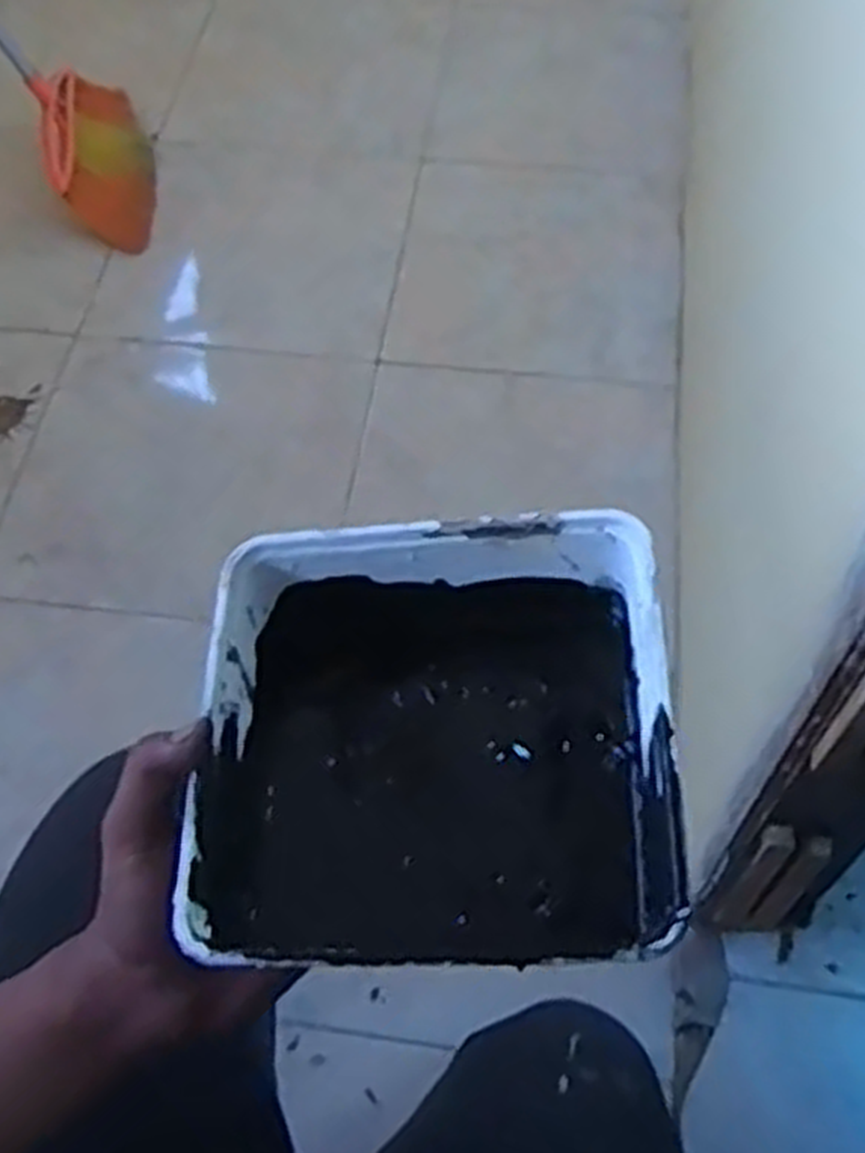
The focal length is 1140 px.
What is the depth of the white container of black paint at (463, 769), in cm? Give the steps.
Endpoints: (181, 817), (684, 817)
Actual size ≈ 22.2 cm
Apparent size = 684 − 181 = 503 px
Depth = focal length × actual size / apparent size = 1140 × 22.2 / 503 = 50.3 cm
